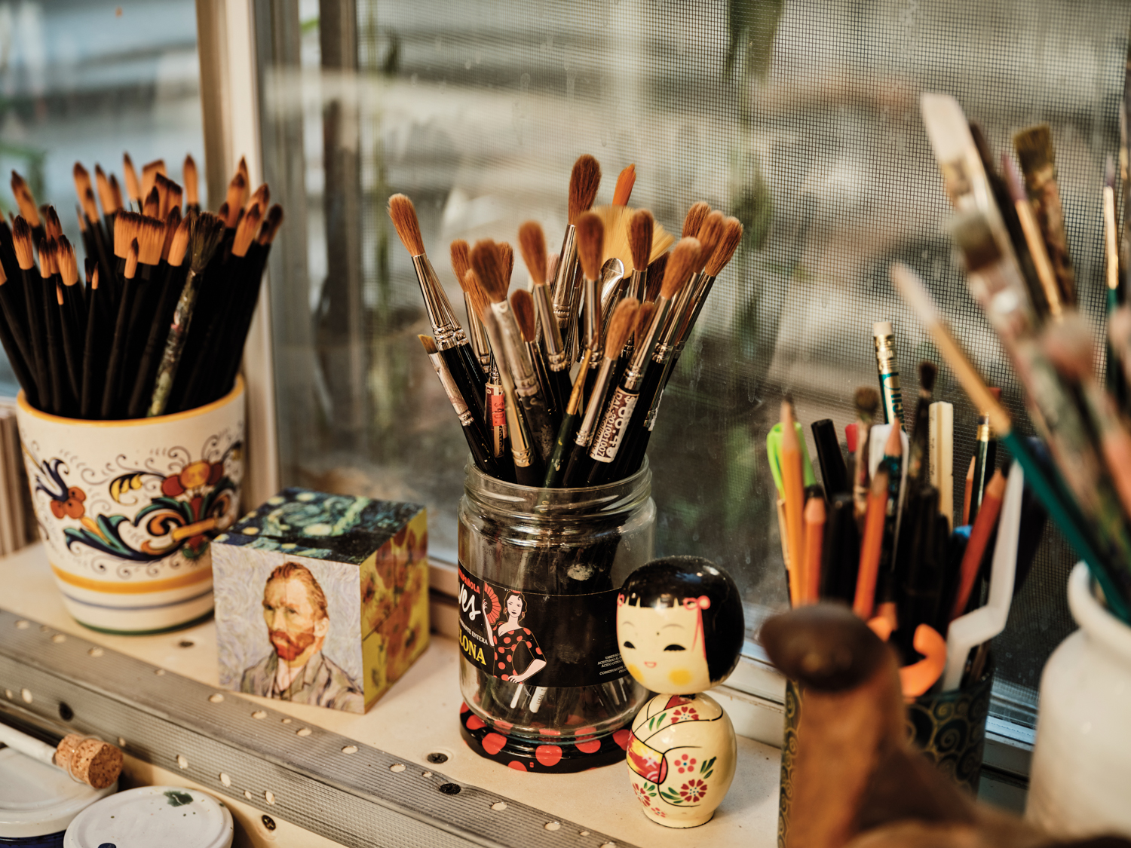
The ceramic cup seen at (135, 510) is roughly 0.114 metres across.
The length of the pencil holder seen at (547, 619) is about 0.127 metres.
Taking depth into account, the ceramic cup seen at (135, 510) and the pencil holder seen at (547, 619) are 0.240 metres apart.
